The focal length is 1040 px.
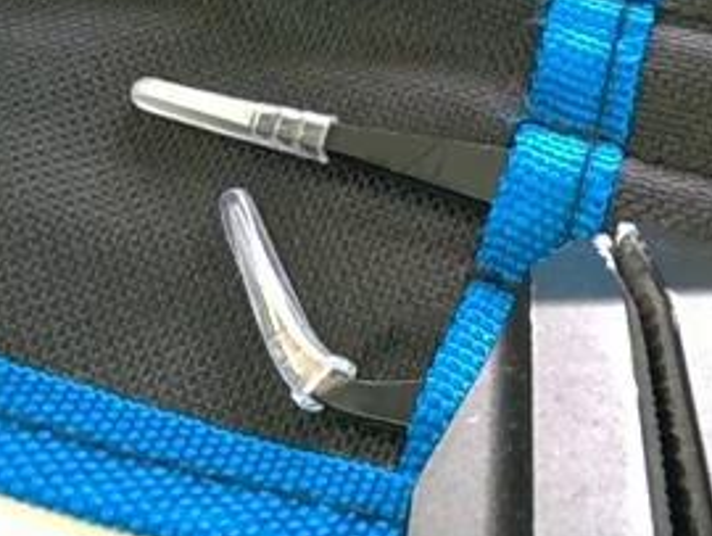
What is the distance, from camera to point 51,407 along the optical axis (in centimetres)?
11.2

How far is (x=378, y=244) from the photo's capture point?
117 mm

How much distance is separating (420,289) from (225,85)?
0.035m

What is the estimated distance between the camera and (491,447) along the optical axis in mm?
68

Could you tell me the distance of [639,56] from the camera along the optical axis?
0.384ft

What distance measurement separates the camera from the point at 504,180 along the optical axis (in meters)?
0.114

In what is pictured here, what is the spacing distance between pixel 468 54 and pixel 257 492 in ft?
0.182

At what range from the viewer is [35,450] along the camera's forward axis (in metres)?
0.110

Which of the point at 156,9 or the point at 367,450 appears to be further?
the point at 156,9

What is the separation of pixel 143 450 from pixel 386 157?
4.0 cm

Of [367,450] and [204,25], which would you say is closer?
[367,450]

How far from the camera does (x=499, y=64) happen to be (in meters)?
0.123

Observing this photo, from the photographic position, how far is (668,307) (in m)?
0.073

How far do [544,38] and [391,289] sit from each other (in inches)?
1.38

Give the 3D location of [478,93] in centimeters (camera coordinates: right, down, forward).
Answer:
(1.5, -2.1, 12.2)

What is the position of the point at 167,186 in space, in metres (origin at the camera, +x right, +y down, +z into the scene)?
(-0.021, -0.009, 0.122)

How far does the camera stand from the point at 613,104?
0.380ft

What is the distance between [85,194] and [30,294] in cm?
1.2

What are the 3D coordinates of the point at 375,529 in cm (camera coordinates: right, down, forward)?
(0.2, 2.5, 10.2)
